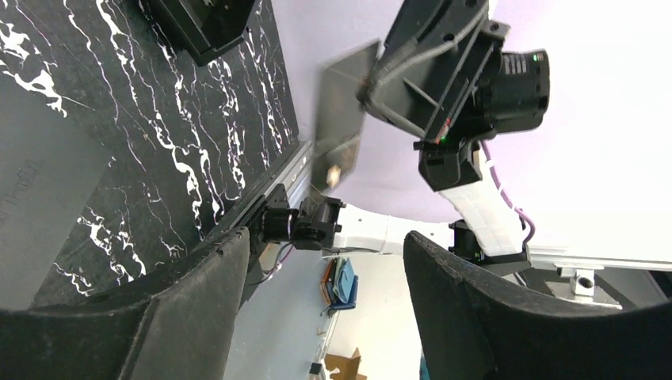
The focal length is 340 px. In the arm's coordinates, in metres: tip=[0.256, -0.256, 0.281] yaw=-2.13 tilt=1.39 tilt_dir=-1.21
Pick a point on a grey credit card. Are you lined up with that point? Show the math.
Grey credit card: pixel (55, 161)
Where the gripper would land, going straight down: left of the image
Offset right in the image ≈ 0.050 m
Offset up in the image ≈ 0.045 m
Image right, in the arm's axes = (cos(yaw), sin(yaw)) = (cos(-2.13), sin(-2.13)) = (-0.531, -0.848)
Image up, in the arm's axes = (-sin(yaw), cos(yaw)) = (0.848, -0.531)
Move = offset right × image right + offset up × image up = 0.050 × (-0.531, -0.848) + 0.045 × (0.848, -0.531) = (0.012, -0.066) m
Target = tip + move = (0.256, -0.256) + (0.012, -0.066) = (0.268, -0.322) m
Length of the move = √(0.012² + (-0.066)²) = 0.067 m
Lined up (within 0.02 m)? 0.067 ≥ 0.02, so no
